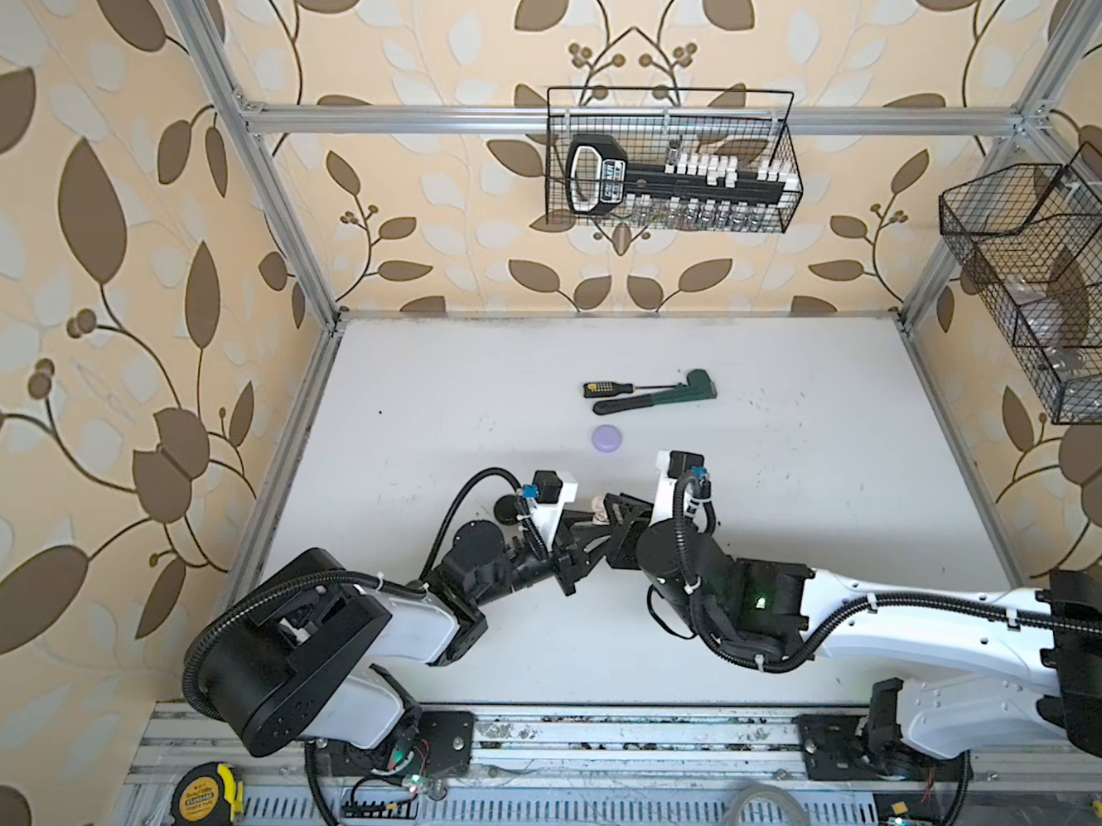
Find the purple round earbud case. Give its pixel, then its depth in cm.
(606, 437), 104.0 cm
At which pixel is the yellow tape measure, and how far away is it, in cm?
(207, 798), 69.4 cm
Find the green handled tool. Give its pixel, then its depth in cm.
(617, 397), 109.1 cm
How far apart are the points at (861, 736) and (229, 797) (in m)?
0.74
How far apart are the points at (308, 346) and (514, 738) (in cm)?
84.8
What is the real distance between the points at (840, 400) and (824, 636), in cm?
66.9
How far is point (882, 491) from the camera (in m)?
0.98
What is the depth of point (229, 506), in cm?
89.0
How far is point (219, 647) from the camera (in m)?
0.44
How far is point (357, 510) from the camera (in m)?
0.96
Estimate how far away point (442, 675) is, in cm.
85.8
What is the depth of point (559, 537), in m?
0.72
